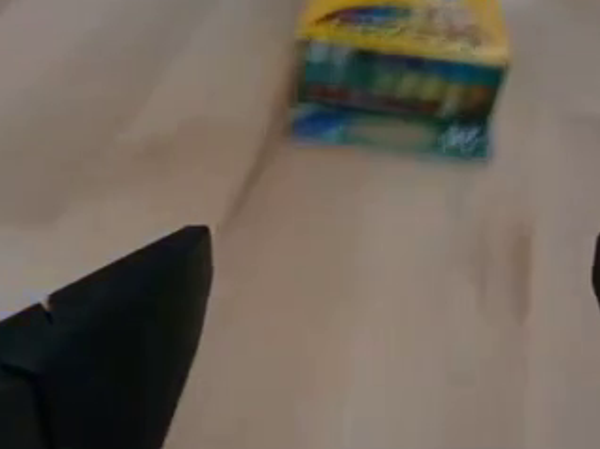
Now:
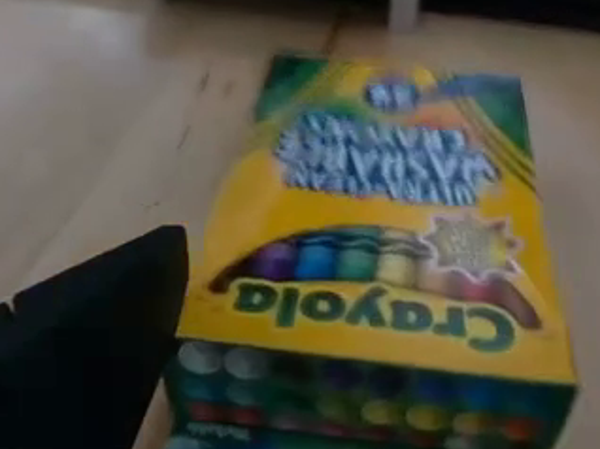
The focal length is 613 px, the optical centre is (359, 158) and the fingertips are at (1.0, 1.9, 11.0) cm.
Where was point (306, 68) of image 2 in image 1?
out of view
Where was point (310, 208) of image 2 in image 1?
out of view
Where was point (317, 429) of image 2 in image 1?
[374, 104]
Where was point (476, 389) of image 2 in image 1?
[457, 72]
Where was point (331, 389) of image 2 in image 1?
[383, 73]
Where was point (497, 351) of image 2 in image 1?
[469, 53]
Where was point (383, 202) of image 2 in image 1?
out of view
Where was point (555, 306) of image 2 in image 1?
[502, 35]
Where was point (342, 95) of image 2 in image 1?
out of view
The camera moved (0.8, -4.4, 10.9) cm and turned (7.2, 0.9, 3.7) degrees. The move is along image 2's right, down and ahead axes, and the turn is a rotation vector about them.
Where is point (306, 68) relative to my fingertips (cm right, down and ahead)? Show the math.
Match in image 1: out of view, so can't triangulate
Depth by eye ≈ 17.6 cm
Right of the camera = (x - centre x) × depth / focal length = (306 - 359) × 17.6 / 613 = -1.5 cm
Down from the camera = (y - centre y) × depth / focal length = (68 - 158) × 17.6 / 613 = -2.6 cm
From the fingertips = (right, down, depth) - fingertips = (-1.5, -2.6, 17.6) - (1.0, 1.9, 11.0) = (-2.5, -4.5, 6.6) cm
Between the fingers? no
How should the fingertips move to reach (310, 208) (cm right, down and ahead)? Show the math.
Match in image 1: out of view, so can't triangulate
Depth by eye ≈ 13.2 cm
Right of the camera = (x - centre x) × depth / focal length = (310 - 359) × 13.2 / 613 = -1.1 cm
Down from the camera = (y - centre y) × depth / focal length = (208 - 158) × 13.2 / 613 = 1.1 cm
From the fingertips = (right, down, depth) - fingertips = (-1.1, 1.1, 13.2) - (1.0, 1.9, 11.0) = (-2.1, -0.8, 2.2) cm
Between the fingers? no
